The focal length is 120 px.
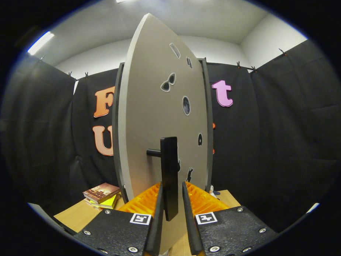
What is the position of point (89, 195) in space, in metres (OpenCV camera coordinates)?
(-0.511, 0.475, 0.509)

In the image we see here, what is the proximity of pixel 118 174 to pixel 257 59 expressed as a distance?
2.22 meters

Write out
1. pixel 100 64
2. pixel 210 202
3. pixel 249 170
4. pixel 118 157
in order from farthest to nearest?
1. pixel 100 64
2. pixel 249 170
3. pixel 118 157
4. pixel 210 202

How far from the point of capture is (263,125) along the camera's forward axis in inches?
34.05

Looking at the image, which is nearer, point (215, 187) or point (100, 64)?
point (215, 187)

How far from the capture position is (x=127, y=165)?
11.9 cm

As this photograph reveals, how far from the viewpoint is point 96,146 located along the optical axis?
93.5cm

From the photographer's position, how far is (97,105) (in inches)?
38.24

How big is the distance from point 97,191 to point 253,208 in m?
1.44

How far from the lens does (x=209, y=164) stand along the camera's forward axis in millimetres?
400

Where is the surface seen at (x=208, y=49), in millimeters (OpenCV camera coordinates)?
(545, -1357, 1375)

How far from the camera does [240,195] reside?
84.6cm

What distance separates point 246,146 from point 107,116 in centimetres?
123.7

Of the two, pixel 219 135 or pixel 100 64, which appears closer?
pixel 219 135

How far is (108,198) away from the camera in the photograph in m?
0.58

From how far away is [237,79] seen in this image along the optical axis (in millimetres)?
944

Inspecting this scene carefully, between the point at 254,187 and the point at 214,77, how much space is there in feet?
4.20
